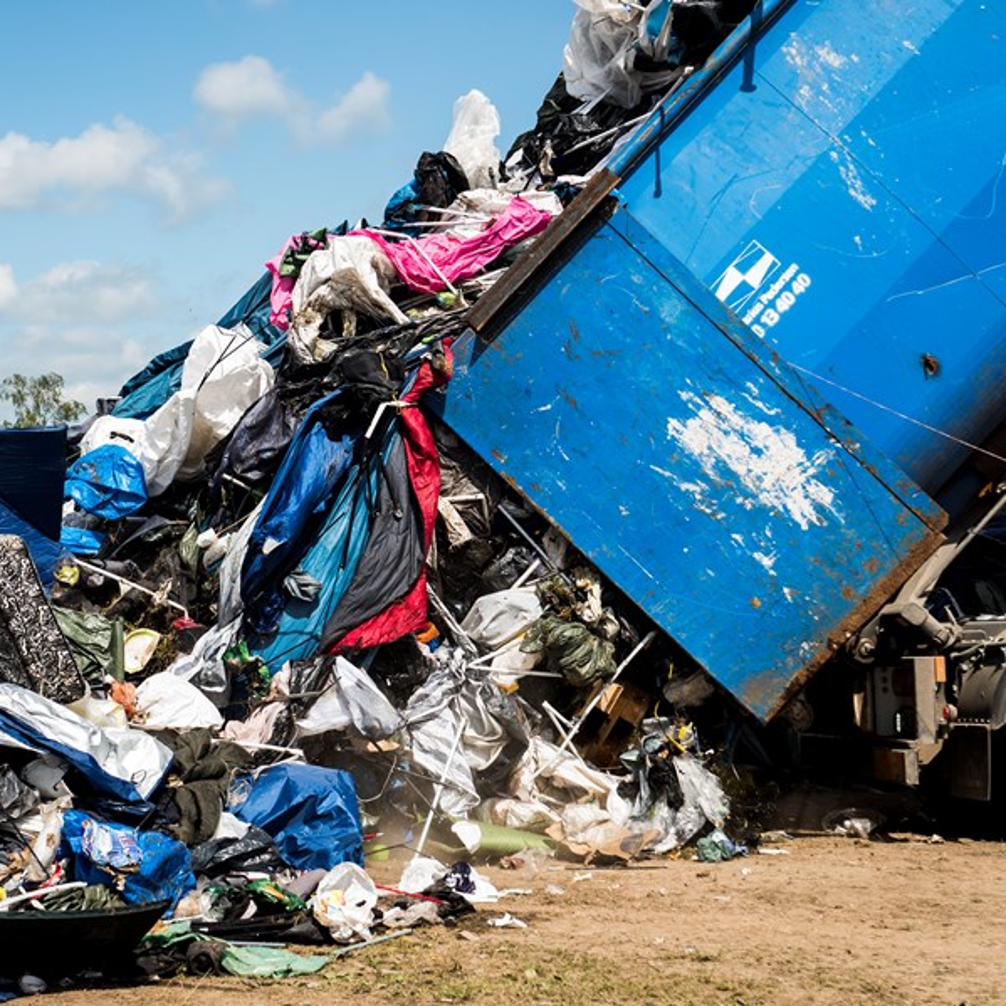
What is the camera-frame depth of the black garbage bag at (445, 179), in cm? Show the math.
Edge pixels: (413, 179), (468, 179)
Real size across the line of sight ≈ 29.1 cm
Size in the image = 468 - 413 = 55 px
Focal length ≈ 1470 px
Distance = focal length * real size / size in the image = 1470 * 29.1 / 55 = 777.8 cm
